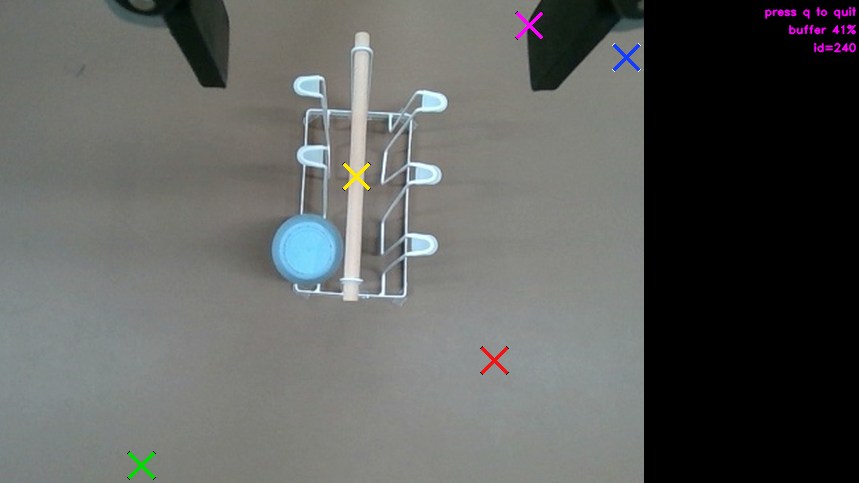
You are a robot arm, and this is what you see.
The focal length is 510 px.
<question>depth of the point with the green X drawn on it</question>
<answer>60.0 centimetres or so.</answer>
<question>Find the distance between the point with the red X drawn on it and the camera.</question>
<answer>Around 59.8 centimetres.</answer>
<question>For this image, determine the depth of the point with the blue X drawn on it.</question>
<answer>Depth: 64.5 centimetres.</answer>
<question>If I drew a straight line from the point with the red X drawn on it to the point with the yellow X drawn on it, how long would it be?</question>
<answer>They're about 29.8 centimetres apart.</answer>
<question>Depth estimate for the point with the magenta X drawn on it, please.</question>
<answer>Close to 15.4 centimetres.</answer>
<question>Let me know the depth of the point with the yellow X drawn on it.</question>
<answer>About 46.5 centimetres from the camera.</answer>
